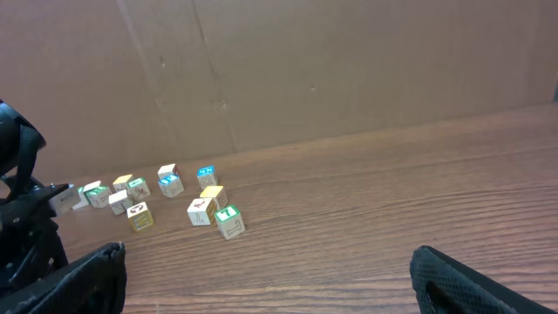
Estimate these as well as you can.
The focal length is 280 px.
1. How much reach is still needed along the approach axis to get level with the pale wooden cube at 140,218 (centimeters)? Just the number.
29.0
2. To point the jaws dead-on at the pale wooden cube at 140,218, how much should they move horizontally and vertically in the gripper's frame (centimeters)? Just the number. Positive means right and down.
[-21.6, 20.4]
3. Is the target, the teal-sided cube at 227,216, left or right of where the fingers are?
left
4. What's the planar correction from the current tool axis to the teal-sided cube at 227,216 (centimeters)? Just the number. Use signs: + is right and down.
[-6.7, 16.3]
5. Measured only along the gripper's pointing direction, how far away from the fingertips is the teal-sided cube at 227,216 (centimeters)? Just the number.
24.2
